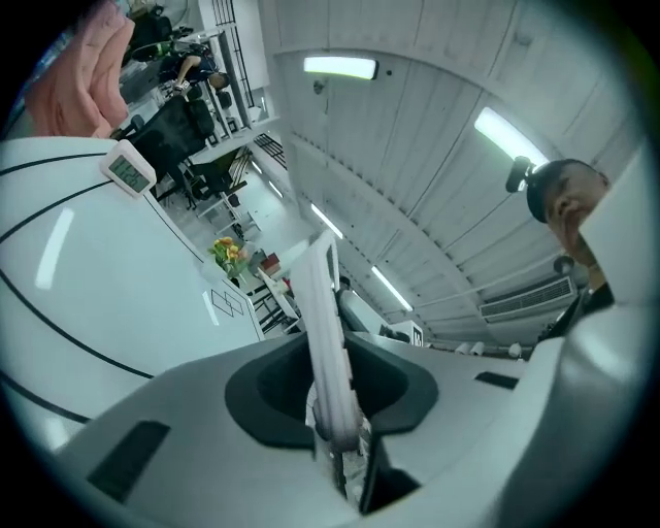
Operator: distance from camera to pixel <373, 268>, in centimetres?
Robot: ~333.7 cm
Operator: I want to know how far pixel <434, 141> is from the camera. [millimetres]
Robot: ~1222 mm
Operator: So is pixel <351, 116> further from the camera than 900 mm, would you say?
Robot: yes
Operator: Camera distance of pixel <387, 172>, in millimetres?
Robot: ~2018 mm
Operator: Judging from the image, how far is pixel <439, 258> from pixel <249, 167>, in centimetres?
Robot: ~617.0 cm
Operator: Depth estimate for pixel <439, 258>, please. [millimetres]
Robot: ~2004 mm
